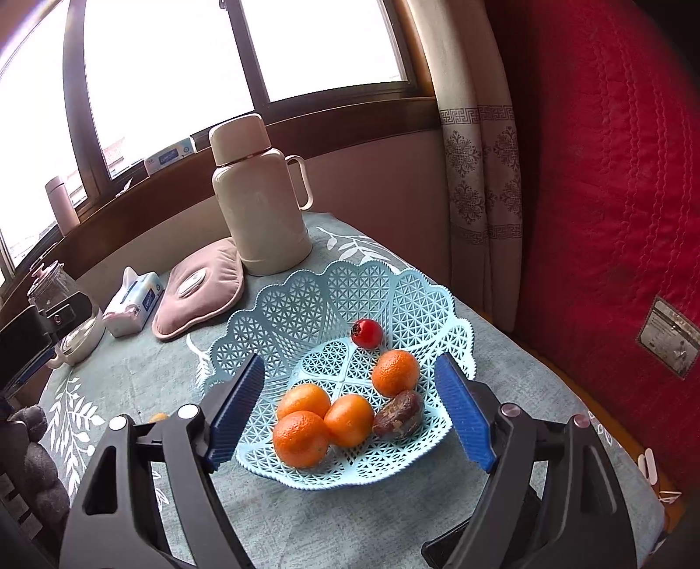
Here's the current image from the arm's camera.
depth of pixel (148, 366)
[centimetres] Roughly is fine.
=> 29 cm
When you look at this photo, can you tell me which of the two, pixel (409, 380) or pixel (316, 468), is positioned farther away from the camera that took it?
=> pixel (409, 380)
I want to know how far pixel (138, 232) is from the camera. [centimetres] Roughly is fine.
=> 49 cm
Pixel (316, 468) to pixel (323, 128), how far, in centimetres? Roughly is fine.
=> 69 cm
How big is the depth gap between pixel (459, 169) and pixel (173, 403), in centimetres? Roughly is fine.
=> 50 cm
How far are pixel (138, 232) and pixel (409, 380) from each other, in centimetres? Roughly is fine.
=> 66 cm
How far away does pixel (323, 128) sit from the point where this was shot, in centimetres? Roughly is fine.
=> 60 cm
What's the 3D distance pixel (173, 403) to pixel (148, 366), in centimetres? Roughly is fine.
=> 10 cm
